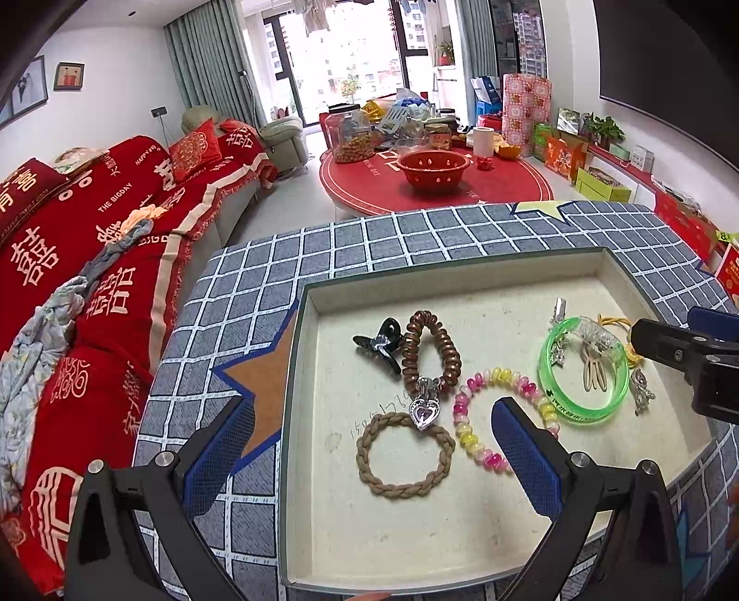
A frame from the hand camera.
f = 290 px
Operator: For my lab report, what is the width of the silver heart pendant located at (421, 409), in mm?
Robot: 18
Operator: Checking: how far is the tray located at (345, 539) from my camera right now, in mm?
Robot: 125
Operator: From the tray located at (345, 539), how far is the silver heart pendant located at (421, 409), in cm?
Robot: 9.1
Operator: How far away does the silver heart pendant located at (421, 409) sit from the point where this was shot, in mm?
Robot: 163
